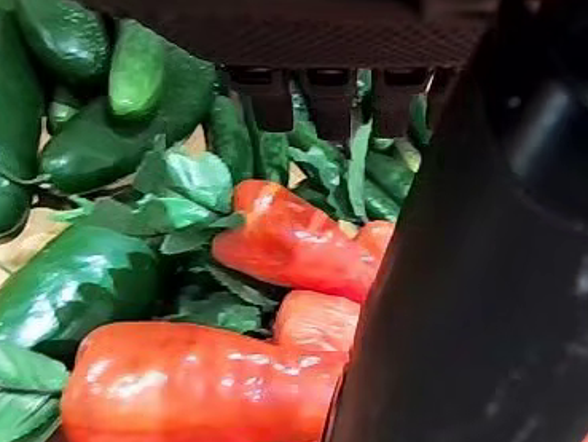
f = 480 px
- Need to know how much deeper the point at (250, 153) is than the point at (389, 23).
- 277 millimetres
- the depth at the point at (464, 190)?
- 56 millimetres
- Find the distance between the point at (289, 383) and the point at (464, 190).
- 140 millimetres
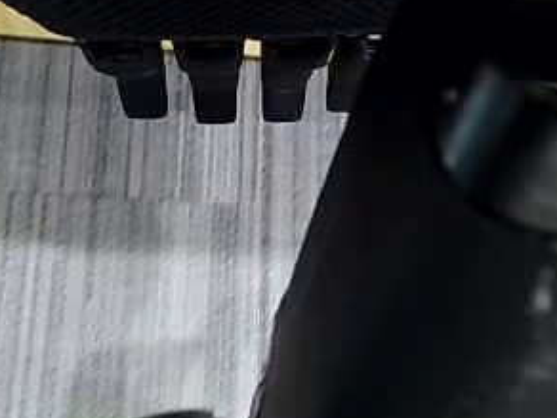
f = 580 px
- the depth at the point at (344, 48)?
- 131 millimetres
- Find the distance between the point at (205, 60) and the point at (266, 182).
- 515 millimetres
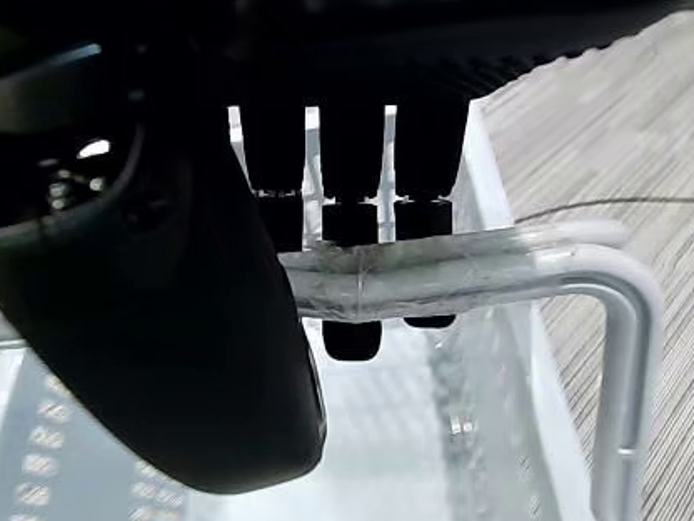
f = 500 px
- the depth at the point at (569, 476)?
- 180 millimetres
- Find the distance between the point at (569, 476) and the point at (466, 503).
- 184 millimetres
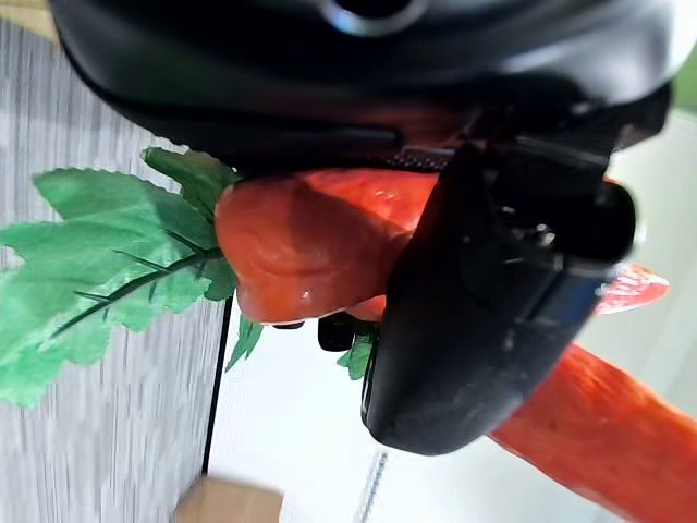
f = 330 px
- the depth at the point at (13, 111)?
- 693 millimetres
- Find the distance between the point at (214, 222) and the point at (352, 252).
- 41 millimetres
